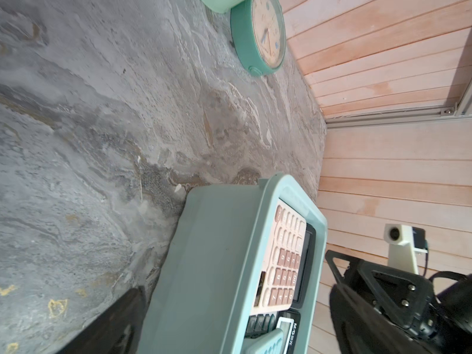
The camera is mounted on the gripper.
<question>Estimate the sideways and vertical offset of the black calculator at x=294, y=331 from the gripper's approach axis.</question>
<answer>It's 8.3 cm right and 22.3 cm down in the gripper's frame.</answer>
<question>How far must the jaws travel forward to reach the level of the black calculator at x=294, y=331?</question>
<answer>Approximately 10.2 cm.</answer>
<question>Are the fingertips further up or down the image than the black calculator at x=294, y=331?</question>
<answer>In the image, the fingertips appear further up.</answer>
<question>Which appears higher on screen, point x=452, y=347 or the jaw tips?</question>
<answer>The jaw tips are higher in the image.</answer>
